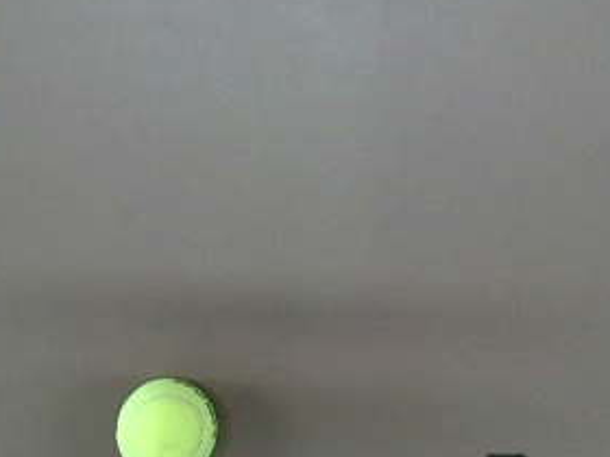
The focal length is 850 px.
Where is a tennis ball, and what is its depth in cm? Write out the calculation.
Pixel: (171, 431)
Edges: (116, 431), (218, 431)
Span in pixels = 218 - 116 = 102 px
True span ≈ 6.7 cm
Distance from the camera = focal length * true span / span in pixels = 850 * 6.7 / 102 = 55.8 cm
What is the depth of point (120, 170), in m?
0.590
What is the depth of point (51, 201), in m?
0.591
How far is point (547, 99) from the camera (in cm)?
58.6
